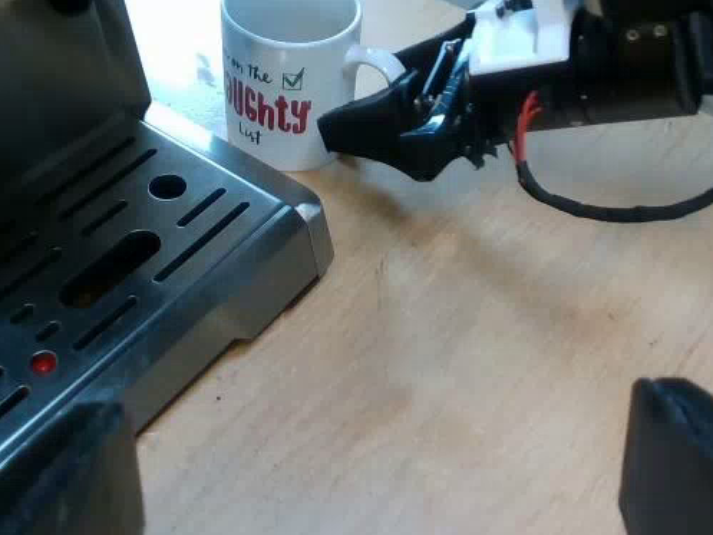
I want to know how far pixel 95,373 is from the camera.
About 36.4 centimeters.

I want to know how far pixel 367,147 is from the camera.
About 47.6 centimeters.

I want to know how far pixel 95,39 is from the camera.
About 42.7 centimeters.

